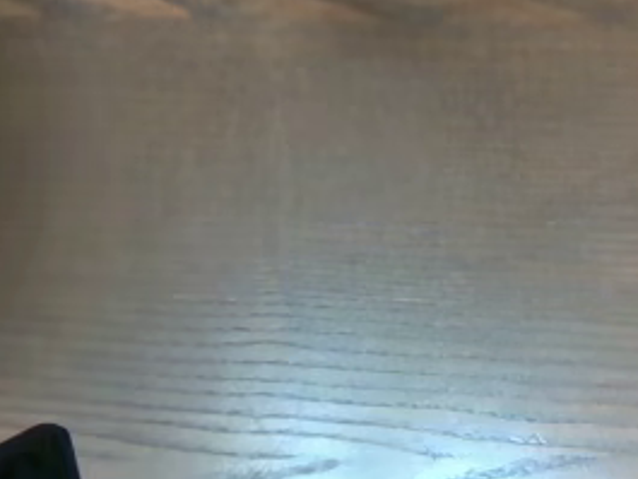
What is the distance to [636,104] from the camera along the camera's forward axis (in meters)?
0.306

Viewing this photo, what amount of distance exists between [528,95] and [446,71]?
1.39 inches

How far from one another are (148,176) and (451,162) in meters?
0.124

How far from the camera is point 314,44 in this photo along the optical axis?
0.320 metres

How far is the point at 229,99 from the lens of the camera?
1.071ft

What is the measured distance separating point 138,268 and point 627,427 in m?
0.213

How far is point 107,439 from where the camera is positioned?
1.131 ft

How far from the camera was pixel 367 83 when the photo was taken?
31.9 centimetres

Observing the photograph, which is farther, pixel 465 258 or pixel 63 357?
pixel 63 357

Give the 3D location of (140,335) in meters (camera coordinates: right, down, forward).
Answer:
(-0.071, 0.039, 0.339)

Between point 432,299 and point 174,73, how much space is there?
0.459ft

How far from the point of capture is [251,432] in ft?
1.106

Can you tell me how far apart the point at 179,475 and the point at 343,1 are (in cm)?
20.7

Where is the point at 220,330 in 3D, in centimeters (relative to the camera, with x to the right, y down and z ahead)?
(-3.9, 3.7, 33.5)

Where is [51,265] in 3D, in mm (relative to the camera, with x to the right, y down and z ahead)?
(-107, 10, 341)

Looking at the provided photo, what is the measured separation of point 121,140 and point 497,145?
0.502 ft

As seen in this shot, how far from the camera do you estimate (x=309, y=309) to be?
330 millimetres

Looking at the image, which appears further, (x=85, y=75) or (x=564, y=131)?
(x=85, y=75)

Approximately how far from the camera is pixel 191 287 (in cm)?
33.5

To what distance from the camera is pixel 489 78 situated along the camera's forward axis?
31.3cm

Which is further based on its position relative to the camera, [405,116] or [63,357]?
[63,357]
